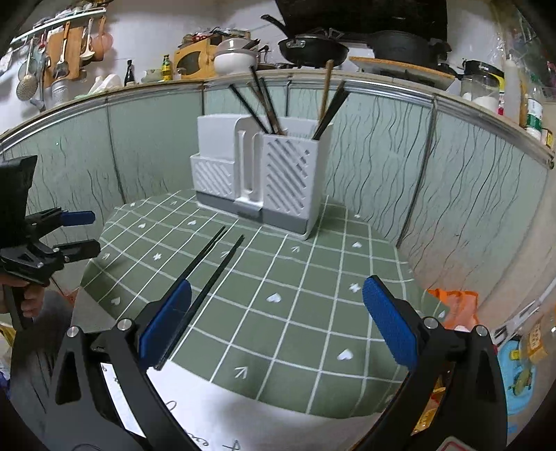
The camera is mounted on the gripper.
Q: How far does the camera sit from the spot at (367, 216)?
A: Approximately 0.633 m.
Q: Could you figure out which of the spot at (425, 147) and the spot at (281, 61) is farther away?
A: The spot at (281, 61).
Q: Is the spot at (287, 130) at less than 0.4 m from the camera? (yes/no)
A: Yes.
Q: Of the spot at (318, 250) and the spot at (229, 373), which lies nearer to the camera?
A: The spot at (229, 373).
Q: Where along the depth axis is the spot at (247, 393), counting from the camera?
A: Approximately 0.150 m.
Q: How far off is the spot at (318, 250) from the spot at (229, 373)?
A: Approximately 0.224 m.
